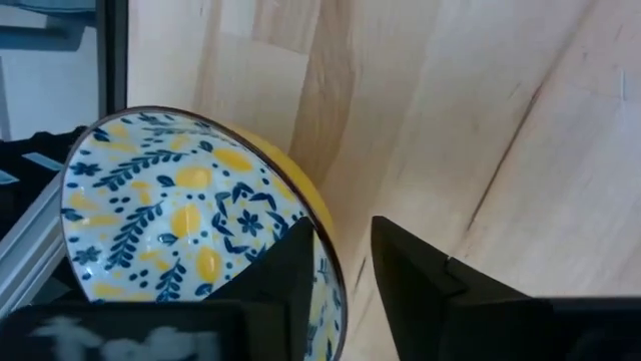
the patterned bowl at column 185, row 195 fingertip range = 8.3 centimetres
